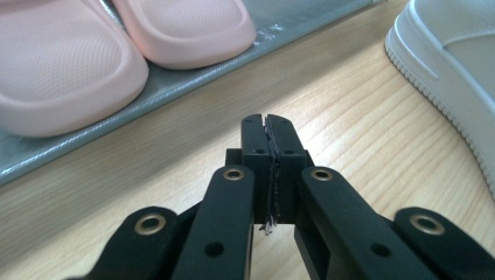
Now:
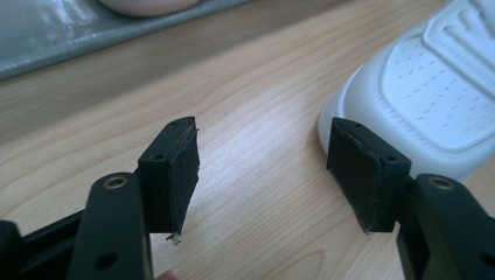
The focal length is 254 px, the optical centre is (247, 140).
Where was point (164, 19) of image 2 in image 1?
[86, 131]
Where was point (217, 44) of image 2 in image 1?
[161, 156]
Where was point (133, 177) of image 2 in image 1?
on the gripper
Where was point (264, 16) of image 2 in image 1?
[233, 99]
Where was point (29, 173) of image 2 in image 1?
out of view
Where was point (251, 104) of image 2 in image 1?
hidden
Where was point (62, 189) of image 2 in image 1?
out of view
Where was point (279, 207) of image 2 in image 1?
out of view
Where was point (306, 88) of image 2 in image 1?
hidden
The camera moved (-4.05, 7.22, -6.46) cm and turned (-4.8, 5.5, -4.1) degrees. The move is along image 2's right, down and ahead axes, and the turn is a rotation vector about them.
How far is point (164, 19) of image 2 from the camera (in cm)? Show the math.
Same point in image 1: (86, 131)
Lens distortion: small
With the camera's turn undone = (86, 131) rotated by (4.8, -5.5, 4.1) degrees = (50, 95)
Shift in x = 50 − 164 = -114 px
Pixels from centre = 50 − 247 = -197 px
Depth = (focal length × move right − pixels from centre × move ahead) / shift = (254 × (-4.05) − (-197) × (-6.46)) / (-114) = (-1028.7 − 1272.62) / (-114) = -2301.32 / (-114) = 20.2 cm
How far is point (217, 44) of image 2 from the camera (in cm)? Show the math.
Same point in image 1: (161, 156)
Lens distortion: small
With the camera's turn undone = (161, 156) rotated by (4.8, -5.5, 4.1) degrees = (133, 128)
Shift in x = 133 − 217 = -84 px
Pixels from centre = 133 − 247 = -114 px
Depth = (focal length × move right − pixels from centre × move ahead) / shift = (254 × (-4.05) − (-114) × (-6.46)) / (-84) = (-1028.7 − 736.44) / (-84) = -1765.14 / (-84) = 21.0 cm
